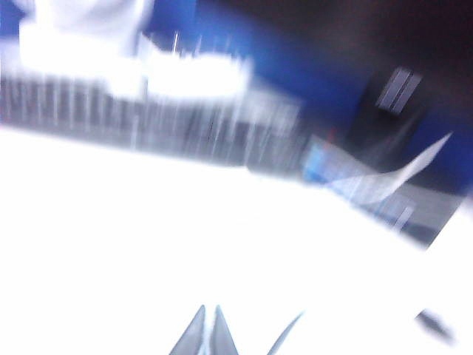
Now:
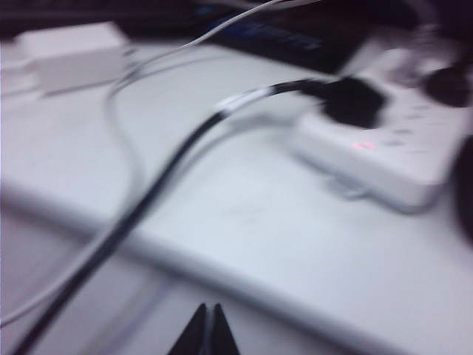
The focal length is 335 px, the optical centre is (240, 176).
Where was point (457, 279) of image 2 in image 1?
out of view
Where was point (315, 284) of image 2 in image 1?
out of view
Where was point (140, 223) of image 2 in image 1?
out of view
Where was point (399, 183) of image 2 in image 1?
out of view
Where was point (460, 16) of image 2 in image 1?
out of view
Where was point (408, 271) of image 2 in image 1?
out of view
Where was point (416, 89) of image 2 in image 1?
out of view
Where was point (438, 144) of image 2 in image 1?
out of view
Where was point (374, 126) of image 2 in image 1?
out of view
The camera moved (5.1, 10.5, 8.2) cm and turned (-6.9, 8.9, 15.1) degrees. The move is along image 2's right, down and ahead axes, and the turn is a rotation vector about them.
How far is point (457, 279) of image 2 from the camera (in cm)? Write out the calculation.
Match in image 1: out of view, so can't triangulate
Depth by eye ≈ 17.4 cm
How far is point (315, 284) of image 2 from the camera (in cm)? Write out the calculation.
Match in image 1: out of view, so can't triangulate
Depth by eye ≈ 16.3 cm
